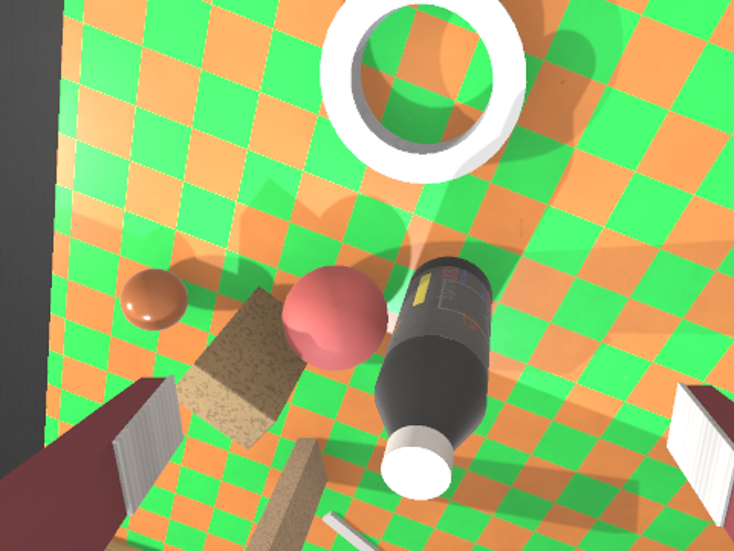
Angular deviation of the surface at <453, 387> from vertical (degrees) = 26
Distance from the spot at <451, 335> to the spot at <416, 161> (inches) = 4.0
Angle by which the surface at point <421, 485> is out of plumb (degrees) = 90
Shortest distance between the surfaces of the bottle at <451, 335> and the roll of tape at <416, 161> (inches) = 2.2
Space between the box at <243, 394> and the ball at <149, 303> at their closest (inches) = 1.1
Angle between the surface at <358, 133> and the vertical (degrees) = 89
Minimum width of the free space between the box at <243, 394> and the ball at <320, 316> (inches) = 0.3
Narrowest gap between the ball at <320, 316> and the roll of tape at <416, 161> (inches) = 2.5
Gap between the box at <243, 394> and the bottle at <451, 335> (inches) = 2.8
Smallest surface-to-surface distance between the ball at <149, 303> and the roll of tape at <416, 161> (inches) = 6.3
